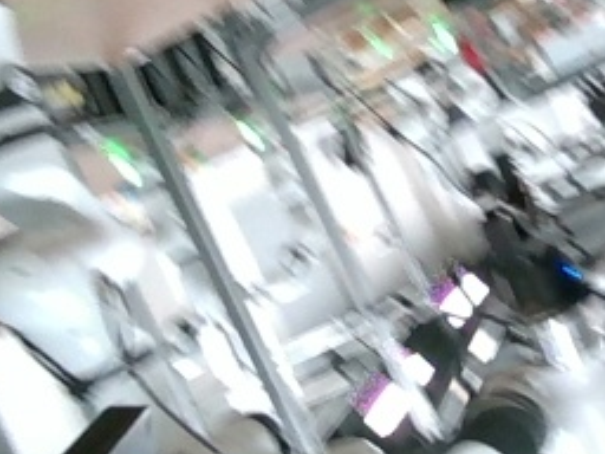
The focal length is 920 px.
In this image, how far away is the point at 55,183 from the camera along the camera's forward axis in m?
1.226

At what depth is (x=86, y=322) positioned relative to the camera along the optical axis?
1.169 meters

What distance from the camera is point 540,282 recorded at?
36.04 inches

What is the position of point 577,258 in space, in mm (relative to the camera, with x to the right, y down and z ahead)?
(286, 35, 934)

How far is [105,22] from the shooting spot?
1.565 meters

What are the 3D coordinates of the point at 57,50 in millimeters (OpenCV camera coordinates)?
(-406, -301, 1628)

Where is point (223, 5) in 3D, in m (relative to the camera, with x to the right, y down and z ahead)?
(-0.151, -0.431, 1.808)

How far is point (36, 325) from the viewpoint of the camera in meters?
1.153

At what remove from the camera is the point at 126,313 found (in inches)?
48.17

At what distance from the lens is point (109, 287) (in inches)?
47.64

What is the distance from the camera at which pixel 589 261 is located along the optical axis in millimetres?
932

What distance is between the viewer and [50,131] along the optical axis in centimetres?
122.5
